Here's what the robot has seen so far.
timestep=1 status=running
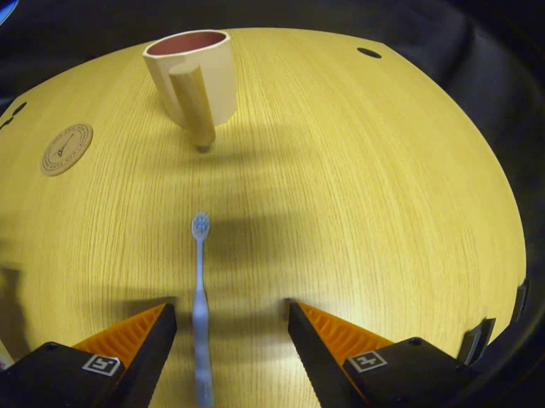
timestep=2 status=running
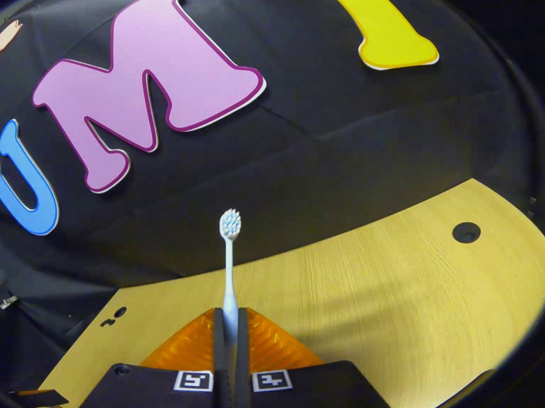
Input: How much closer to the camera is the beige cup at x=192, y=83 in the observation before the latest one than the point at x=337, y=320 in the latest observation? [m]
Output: 0.140 m
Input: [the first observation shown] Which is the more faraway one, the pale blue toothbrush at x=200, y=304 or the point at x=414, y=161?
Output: The point at x=414, y=161
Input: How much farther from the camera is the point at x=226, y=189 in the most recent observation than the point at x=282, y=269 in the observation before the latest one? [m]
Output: 0.186 m
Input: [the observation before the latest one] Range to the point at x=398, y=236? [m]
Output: 0.181 m
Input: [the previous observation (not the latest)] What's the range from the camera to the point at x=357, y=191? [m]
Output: 0.195 m
